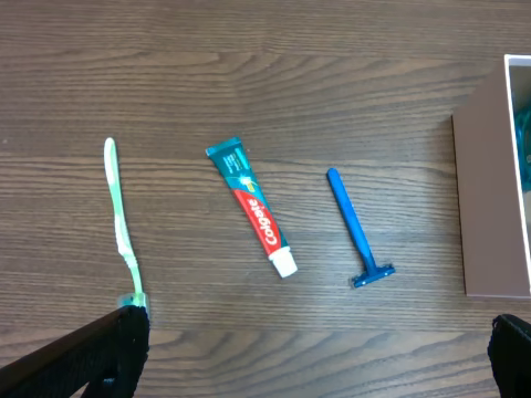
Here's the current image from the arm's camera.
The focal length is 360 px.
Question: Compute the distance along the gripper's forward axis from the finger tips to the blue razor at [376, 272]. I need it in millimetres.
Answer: Roughly 194 mm.

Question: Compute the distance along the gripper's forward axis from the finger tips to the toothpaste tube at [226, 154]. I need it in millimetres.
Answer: Roughly 259 mm.

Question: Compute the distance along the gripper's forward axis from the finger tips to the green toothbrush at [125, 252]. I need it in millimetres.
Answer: Roughly 197 mm.

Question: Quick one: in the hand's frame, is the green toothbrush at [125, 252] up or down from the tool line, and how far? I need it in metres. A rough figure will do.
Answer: The gripper should go 0.11 m down.

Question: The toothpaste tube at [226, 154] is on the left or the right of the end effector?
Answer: Should be left.

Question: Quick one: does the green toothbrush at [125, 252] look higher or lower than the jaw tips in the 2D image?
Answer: The green toothbrush at [125, 252] is higher in the 2D image.

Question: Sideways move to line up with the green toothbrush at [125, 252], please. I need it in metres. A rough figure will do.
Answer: 0.17 m left, roughly.

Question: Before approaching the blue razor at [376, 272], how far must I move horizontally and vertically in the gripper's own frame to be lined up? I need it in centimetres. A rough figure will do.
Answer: Move the gripper 5 cm right and 13 cm down.

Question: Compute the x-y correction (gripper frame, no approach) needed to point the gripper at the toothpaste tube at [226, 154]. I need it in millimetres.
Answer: You'd move 88 mm left and 41 mm down.

